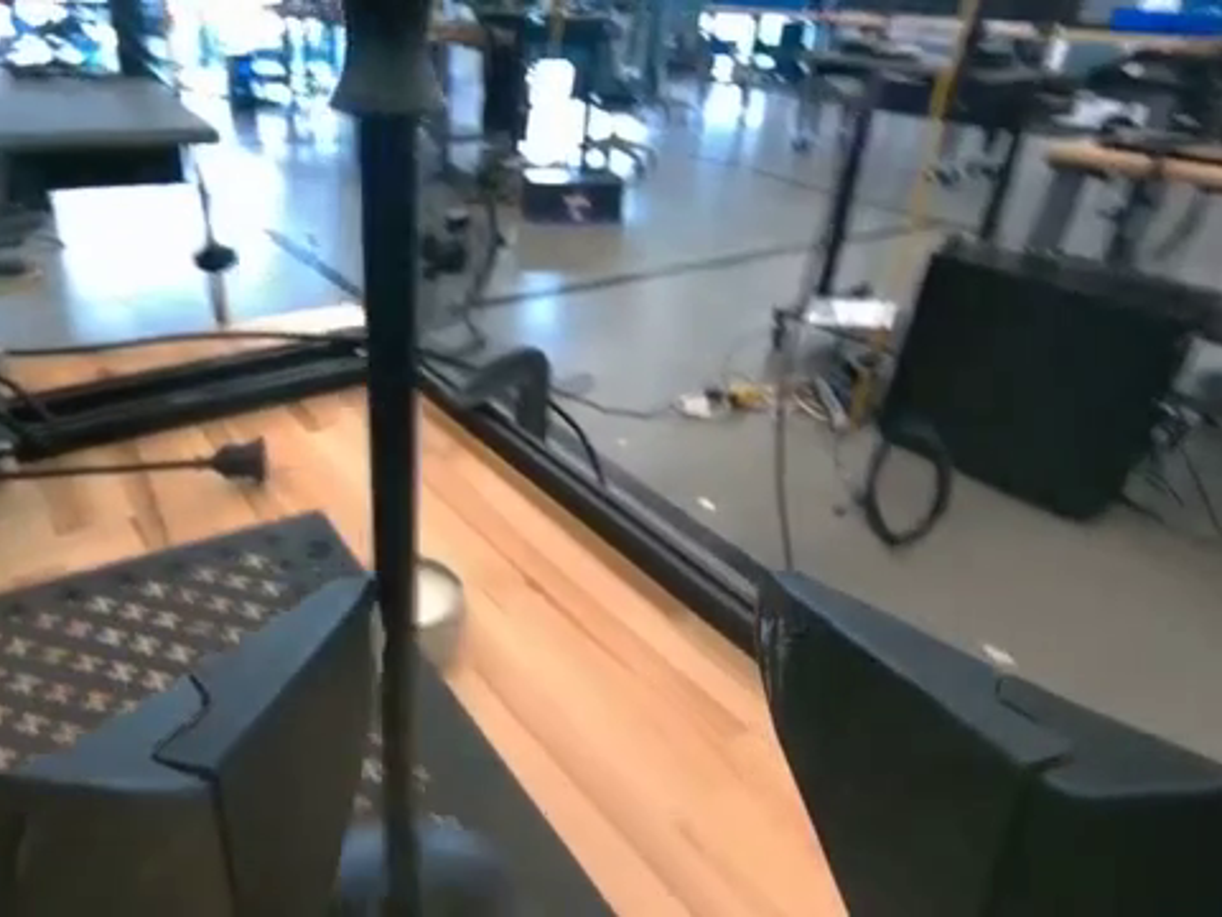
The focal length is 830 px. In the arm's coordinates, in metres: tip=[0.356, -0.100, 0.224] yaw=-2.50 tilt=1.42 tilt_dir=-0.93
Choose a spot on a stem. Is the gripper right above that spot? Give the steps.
Stem: at (390, 551)
Spot straight below the gripper: below the picture
Error right in the picture ≈ -0.025 m
Error up in the picture ≈ 0.002 m
Picture right, in the arm's axes = (cos(yaw), sin(yaw)) = (cos(-2.50), sin(-2.50)) = (-0.801, -0.598)
Picture up, in the arm's axes = (-sin(yaw), cos(yaw)) = (0.598, -0.801)
Move = error right × picture right + error up × picture up = -0.025 × (-0.801, -0.598) + 0.002 × (0.598, -0.801) = (0.021, 0.013) m
New position = tip + move = (0.356, -0.100) + (0.021, 0.013) = (0.377, -0.087) m
Distance to move = √(0.021² + 0.013²) = 0.025 m
Lined up (within 0.02 m)? 0.025 ≥ 0.02, so no
